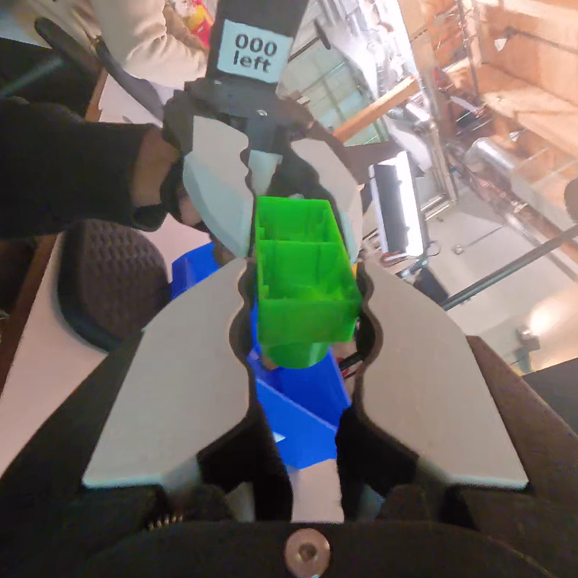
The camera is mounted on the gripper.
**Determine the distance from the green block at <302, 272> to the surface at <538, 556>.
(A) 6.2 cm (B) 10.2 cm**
B

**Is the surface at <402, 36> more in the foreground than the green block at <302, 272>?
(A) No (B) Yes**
A

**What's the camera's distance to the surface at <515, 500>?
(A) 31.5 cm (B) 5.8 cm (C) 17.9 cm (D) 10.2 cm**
B

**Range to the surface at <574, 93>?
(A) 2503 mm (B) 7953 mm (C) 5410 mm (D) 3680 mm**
D

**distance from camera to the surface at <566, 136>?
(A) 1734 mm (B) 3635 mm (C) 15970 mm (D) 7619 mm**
B

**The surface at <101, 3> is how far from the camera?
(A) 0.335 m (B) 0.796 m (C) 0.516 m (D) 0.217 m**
B

